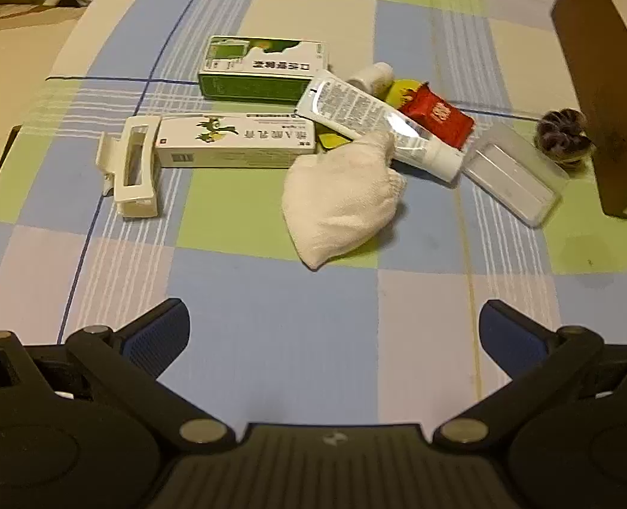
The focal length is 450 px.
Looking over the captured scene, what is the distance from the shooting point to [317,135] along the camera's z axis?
360mm

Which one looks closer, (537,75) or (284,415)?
(284,415)

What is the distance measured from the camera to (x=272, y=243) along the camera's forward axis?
32.8 centimetres

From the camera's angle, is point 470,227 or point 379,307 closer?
point 379,307

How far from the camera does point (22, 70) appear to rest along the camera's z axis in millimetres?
762

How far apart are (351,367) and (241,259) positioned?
0.355 ft

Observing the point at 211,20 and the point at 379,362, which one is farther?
the point at 211,20

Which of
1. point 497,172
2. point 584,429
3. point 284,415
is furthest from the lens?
point 497,172

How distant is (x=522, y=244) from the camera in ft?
1.113

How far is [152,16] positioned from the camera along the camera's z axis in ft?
1.431

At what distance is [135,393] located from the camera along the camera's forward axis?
0.074 m

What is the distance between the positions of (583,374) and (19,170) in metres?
0.428

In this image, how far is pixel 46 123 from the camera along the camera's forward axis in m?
0.363

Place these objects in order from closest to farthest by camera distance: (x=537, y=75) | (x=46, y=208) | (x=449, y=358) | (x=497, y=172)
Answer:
(x=449, y=358)
(x=46, y=208)
(x=497, y=172)
(x=537, y=75)

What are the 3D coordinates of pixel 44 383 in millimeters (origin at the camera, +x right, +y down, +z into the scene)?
(-49, 25, 70)

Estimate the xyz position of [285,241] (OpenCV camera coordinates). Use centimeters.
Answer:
(-2.1, -0.9, 32.9)

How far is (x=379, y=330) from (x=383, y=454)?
0.247 metres

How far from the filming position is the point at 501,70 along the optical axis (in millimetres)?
433

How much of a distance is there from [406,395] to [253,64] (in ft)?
0.977

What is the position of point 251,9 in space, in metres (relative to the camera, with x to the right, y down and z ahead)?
(-0.073, -0.275, 0.449)

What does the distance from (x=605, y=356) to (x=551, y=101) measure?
434 millimetres

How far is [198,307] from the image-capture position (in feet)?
0.990

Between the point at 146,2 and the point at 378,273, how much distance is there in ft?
1.371
